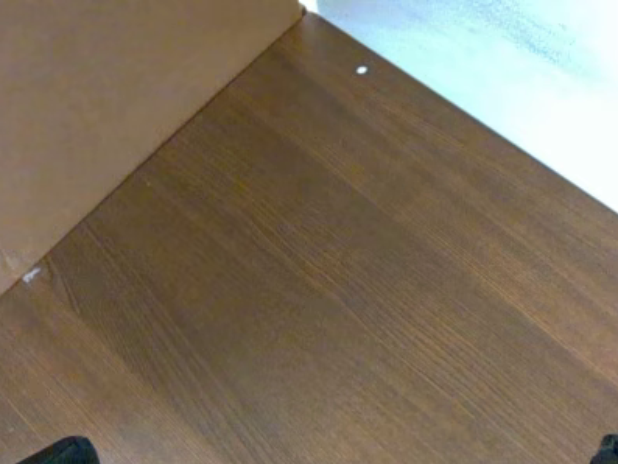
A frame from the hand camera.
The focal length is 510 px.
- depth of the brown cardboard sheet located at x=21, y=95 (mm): 392
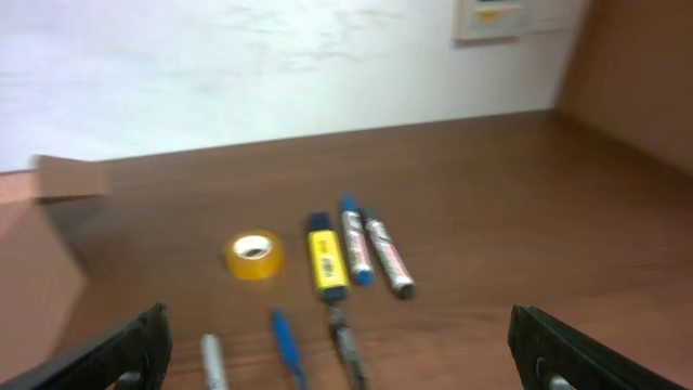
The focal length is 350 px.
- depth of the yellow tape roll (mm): 358
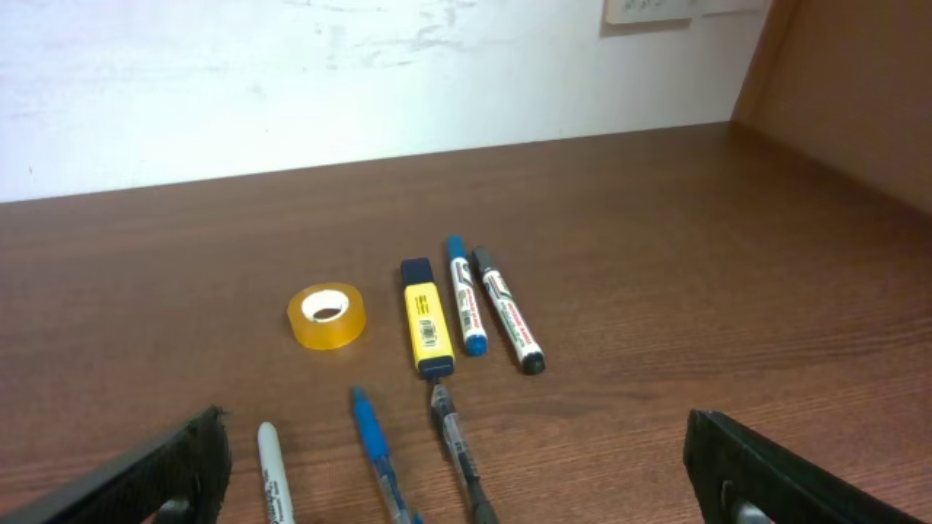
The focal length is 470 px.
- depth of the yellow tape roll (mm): 352
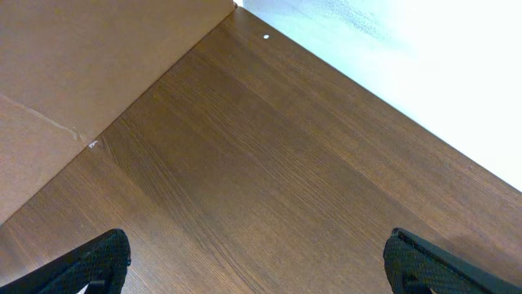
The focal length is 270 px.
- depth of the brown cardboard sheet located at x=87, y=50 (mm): 392
